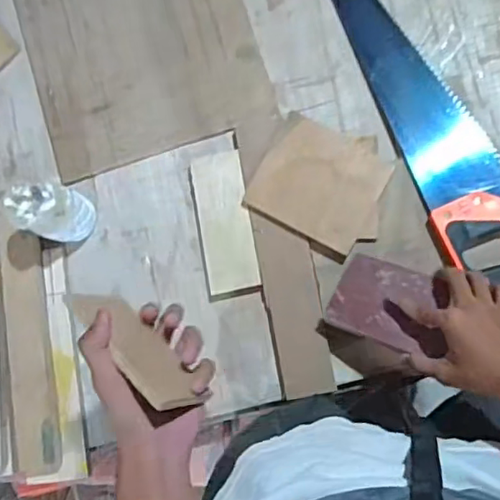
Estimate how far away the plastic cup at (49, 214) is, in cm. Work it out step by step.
Endpoints: (1, 200), (96, 223)
Actual span ≈ 11.8 cm
Apparent span = √((96 - 1)² + (223 - 200)²) = 98 px
Focal length ≈ 570 px
Depth = focal length × actual span / apparent span = 570 × 11.8 / 98 = 68.6 cm
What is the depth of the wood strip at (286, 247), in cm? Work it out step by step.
Endpoints: (263, 115), (305, 397)
Actual span ≈ 34.9 cm
Apparent span = √((305 - 263)² + (397 - 115)²) = 285 px
Depth = focal length × actual span / apparent span = 570 × 34.9 / 285 = 69.8 cm
